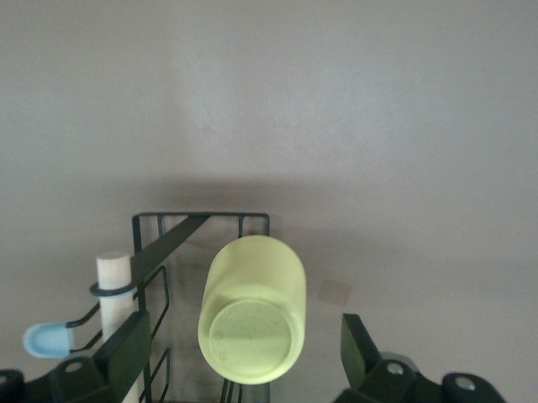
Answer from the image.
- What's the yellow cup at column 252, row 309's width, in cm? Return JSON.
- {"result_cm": 5.6}
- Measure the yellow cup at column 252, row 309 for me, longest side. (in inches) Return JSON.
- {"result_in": 3.8}
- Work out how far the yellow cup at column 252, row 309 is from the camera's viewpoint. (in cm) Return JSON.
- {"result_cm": 16.3}
